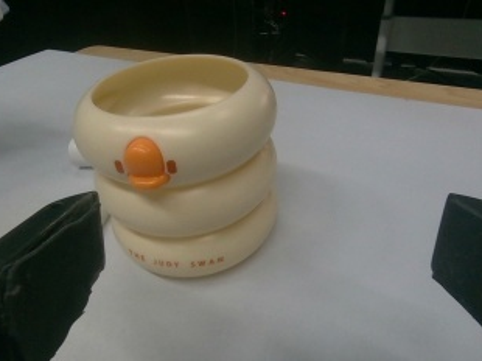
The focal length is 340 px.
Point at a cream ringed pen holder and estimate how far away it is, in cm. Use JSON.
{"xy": [174, 119], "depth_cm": 13.6}
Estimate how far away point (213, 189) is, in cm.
15.5
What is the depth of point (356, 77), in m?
0.447
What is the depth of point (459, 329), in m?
0.160
